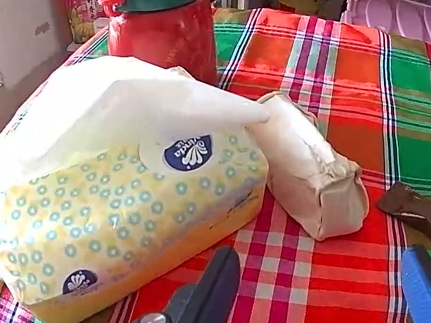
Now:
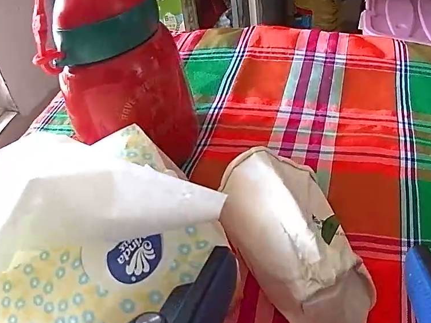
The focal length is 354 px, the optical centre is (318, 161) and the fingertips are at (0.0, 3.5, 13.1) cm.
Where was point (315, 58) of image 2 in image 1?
[313, 38]
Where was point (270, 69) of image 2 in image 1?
[275, 43]
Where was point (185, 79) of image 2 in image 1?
[214, 39]
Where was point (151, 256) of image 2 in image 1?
[204, 151]
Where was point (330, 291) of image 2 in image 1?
[341, 185]
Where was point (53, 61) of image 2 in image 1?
[113, 6]
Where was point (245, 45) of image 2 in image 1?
[254, 22]
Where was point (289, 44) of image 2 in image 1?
[292, 25]
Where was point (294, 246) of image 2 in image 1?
[313, 152]
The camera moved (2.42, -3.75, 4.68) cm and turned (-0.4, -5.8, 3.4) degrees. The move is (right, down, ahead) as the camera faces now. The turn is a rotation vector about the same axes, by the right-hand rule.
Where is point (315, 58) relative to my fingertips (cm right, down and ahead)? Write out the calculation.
Match in image 1: (313, 38)
Lens distortion: small
Corrected for the turn = (313, 38) rotated by (0.4, 5.8, -3.4) degrees = (342, 34)
Shift in x = 342 - 315 = 27 px
Pixels from centre = 342 - 318 = 24 px
Depth = (focal length * move right - pixels from centre * move ahead) / shift = (354 * 2.42 - 24 * 4.68) / 27 = (856.68 - 112.32) / 27 = 744.36 / 27 = 27.6 cm
Right of the camera ~ -0.3 cm
Down from the camera ~ -8.3 cm
Offset = (right, down, depth) - fingertips = (-0.3, -8.3, 27.6) - (0.0, 3.5, 13.1) = (-0.3, -11.8, 14.5) cm
Is that point where the fingertips would close? no
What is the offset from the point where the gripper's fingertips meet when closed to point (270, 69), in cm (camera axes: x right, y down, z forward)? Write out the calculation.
Match in image 1: (275, 43)
Lens distortion: small
Corrected for the turn = (275, 43) rotated by (0.4, 5.8, -3.4) degrees = (304, 43)
Shift in x = 304 - 270 = 34 px
Pixels from centre = 304 - 318 = -14 px
Depth = (focal length * move right - pixels from centre * move ahead) / shift = (354 * 2.42 - (-14) * 4.68) / 34 = (856.68 - (-65.52)) / 34 = 922.2 / 34 = 27.1 cm
Right of the camera ~ -3.8 cm
Down from the camera ~ -7.3 cm
Offset = (right, down, depth) - fingertips = (-3.8, -7.3, 27.1) - (0.0, 3.5, 13.1) = (-3.8, -10.8, 14.0) cm
Is that point where the fingertips would close? no
